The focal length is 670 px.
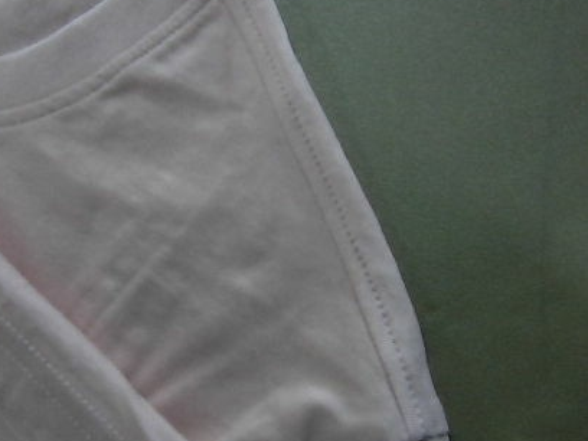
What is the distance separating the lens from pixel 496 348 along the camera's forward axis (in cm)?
15.9

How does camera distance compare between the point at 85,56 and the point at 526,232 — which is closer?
the point at 526,232

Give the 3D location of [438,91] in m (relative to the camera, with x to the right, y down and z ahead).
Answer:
(0.036, -0.032, 0.169)

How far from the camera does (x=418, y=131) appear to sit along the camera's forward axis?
168 mm

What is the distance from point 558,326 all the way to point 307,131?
7.6 cm

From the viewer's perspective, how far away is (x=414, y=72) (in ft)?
0.559

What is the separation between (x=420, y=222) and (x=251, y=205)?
0.043 meters

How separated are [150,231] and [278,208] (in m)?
0.035

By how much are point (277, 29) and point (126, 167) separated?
0.055 meters

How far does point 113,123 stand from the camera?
181 mm

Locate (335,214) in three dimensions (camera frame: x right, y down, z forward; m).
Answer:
(0.010, -0.002, 0.169)

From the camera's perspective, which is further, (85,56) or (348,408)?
(85,56)

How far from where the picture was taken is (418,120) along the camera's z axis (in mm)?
169

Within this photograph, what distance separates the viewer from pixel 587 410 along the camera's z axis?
0.154m

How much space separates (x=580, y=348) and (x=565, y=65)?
0.221 ft

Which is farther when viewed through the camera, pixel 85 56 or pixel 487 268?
pixel 85 56

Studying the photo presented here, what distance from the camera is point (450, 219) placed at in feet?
0.539

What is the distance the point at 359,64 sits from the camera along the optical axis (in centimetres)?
17.3

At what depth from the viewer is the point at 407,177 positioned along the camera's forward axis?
0.167 meters

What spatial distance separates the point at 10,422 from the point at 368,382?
94mm

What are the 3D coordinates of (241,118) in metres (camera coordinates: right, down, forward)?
(-0.014, -0.027, 0.176)
